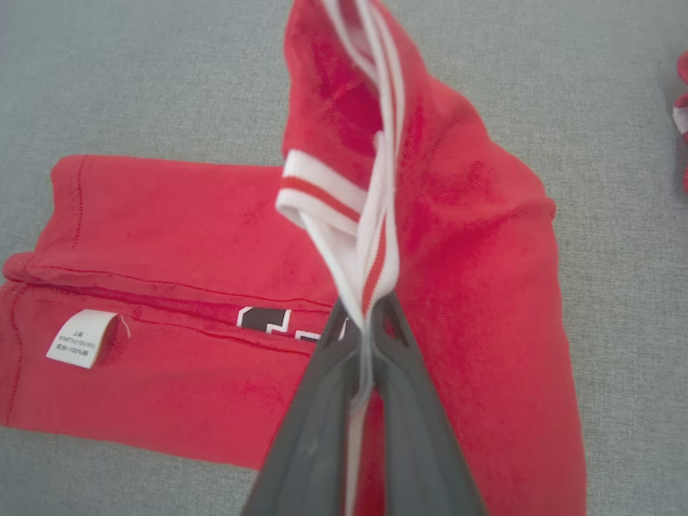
> Not the pixel distance, the real one: how far is the point at (583, 489) from the point at (159, 254)?
About 25.5 cm.
> Not the pixel distance, the real one: how far is the point at (597, 127) from the point at (178, 319)?
About 27.3 cm.
> Not the pixel distance, the real one: how far is the point at (210, 439) from the point at (16, 225)?
About 19.4 cm.
> Which is the closer of the two, the point at (583, 489) or the point at (178, 319)?
The point at (583, 489).
